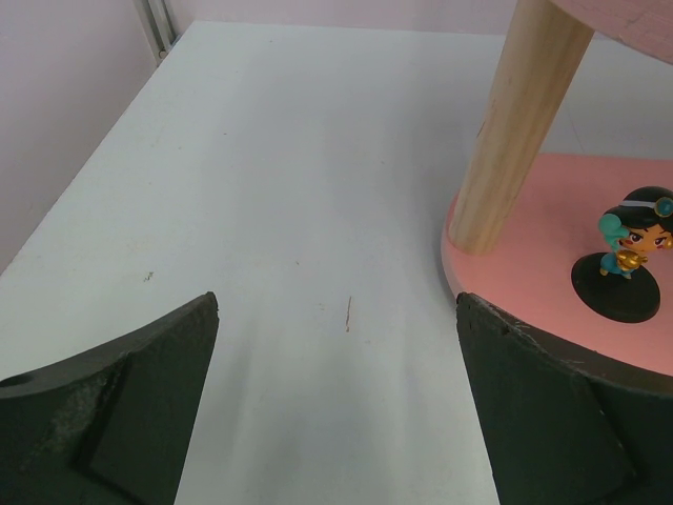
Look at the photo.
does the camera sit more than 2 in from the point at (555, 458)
yes
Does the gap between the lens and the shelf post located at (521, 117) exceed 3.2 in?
yes
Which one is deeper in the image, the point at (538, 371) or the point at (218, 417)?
the point at (218, 417)
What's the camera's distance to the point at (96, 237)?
11.9 in
